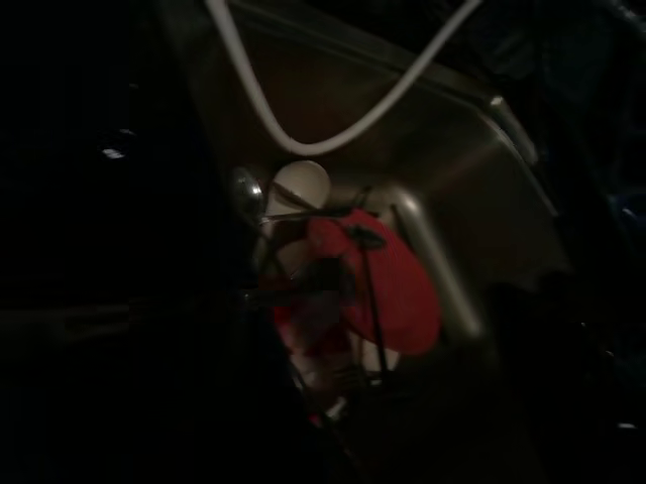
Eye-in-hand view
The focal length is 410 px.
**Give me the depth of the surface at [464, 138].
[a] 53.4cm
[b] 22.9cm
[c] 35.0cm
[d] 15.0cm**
a

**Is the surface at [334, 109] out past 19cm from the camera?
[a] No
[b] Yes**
b

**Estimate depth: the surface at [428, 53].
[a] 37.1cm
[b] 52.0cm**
a

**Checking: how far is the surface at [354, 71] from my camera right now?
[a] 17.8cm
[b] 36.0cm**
b

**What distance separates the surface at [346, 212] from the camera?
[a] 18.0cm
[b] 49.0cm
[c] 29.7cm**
b

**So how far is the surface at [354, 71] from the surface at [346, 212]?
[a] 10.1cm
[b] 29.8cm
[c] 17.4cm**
c

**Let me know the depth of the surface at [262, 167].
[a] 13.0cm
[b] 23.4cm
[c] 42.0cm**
c

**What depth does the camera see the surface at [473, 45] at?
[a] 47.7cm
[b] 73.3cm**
a

